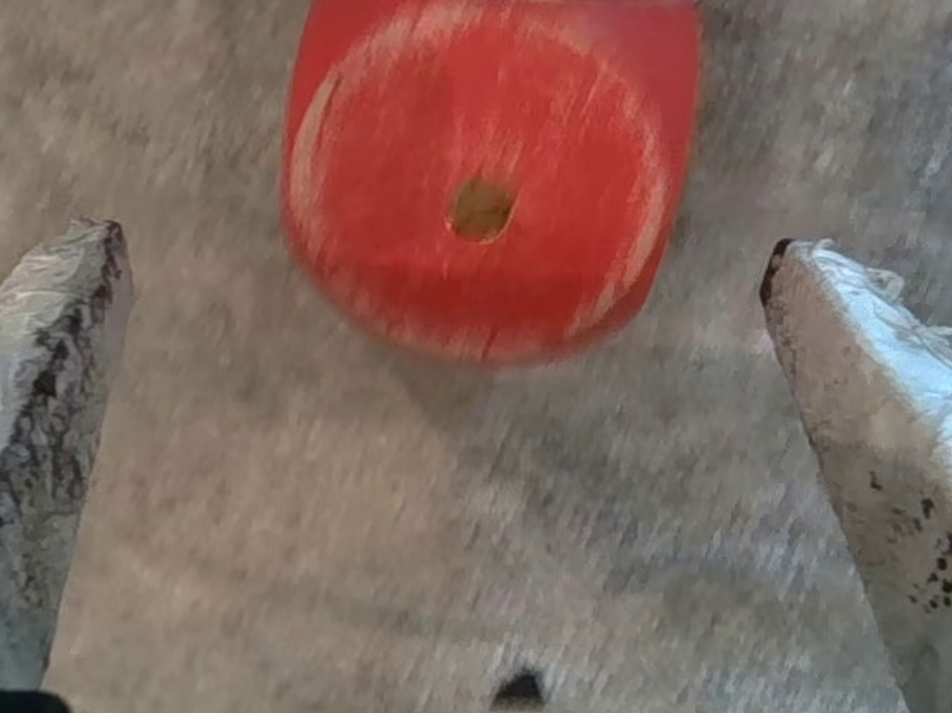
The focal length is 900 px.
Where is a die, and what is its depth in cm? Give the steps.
Position in the image: (490, 152)
Edges: (284, 127), (682, 187)
Apparent span = sqrt((682 - 284)^2 + (187 - 127)^2) = 402 px
Real span ≈ 5.4 cm
Depth = focal length * real span / apparent span = 900 * 5.4 / 402 = 12.1 cm
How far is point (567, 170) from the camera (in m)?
0.117
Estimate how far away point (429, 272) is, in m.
0.124
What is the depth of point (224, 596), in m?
0.231
